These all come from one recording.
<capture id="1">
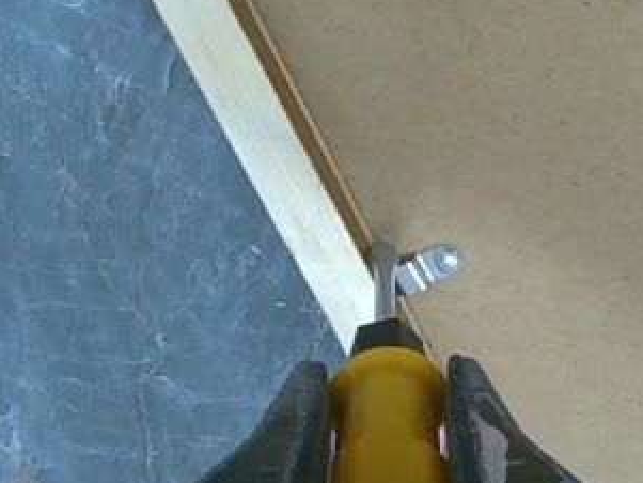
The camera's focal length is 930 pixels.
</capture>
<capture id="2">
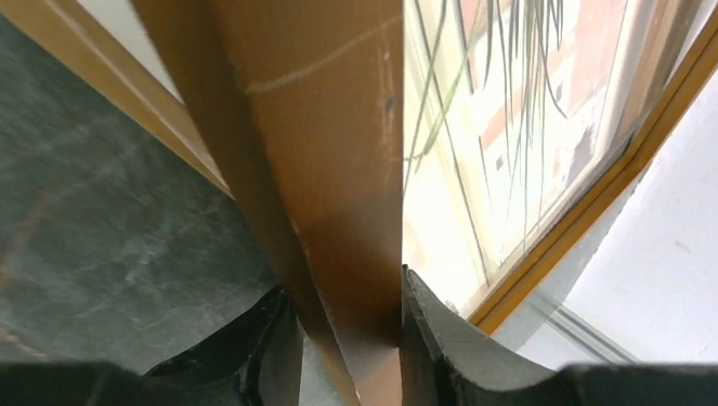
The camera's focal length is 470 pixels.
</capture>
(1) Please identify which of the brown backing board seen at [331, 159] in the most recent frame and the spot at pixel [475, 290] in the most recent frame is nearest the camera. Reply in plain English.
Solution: the brown backing board seen at [331, 159] in the most recent frame
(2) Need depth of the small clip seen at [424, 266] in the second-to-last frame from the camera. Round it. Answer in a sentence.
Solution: The camera is 21 cm from the small clip seen at [424, 266] in the second-to-last frame.
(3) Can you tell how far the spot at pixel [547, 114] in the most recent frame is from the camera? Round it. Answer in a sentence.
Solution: Its depth is about 21 cm.
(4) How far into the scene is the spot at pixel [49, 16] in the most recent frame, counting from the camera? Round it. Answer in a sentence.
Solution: I'd say 7 cm.
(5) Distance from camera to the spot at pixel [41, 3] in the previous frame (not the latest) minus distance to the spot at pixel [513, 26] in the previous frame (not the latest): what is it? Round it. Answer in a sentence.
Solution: The gap is 4 cm.
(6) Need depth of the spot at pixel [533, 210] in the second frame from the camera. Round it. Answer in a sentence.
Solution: The camera is 28 cm from the spot at pixel [533, 210] in the second frame.
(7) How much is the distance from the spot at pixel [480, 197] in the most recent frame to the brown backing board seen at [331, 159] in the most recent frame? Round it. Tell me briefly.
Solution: Around 15 cm, point to point.
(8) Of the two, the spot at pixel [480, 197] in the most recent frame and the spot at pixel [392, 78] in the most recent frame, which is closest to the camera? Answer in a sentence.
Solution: That would be the spot at pixel [392, 78] in the most recent frame.
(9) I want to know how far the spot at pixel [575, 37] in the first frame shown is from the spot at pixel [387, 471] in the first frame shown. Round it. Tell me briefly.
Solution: Best guess: 10 cm.
